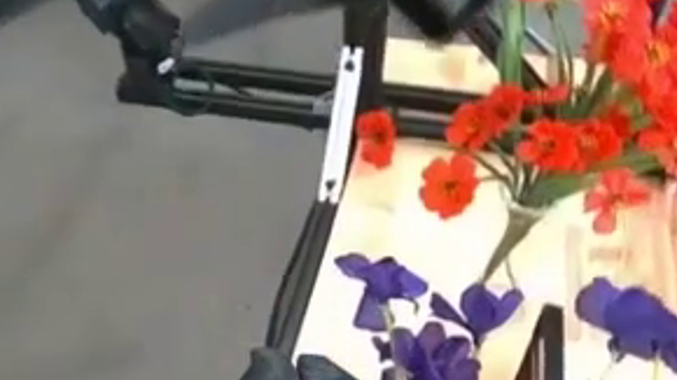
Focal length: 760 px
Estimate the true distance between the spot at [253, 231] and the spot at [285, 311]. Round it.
119 cm
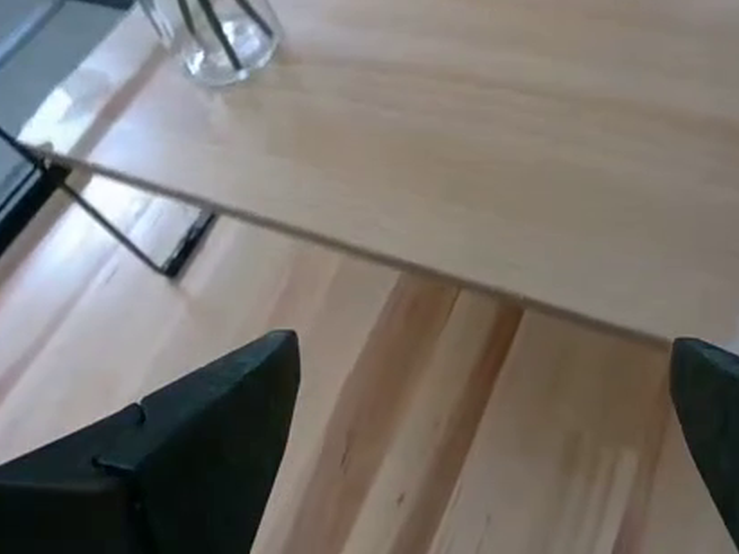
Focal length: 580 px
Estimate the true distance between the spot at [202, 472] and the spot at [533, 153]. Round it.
20 cm
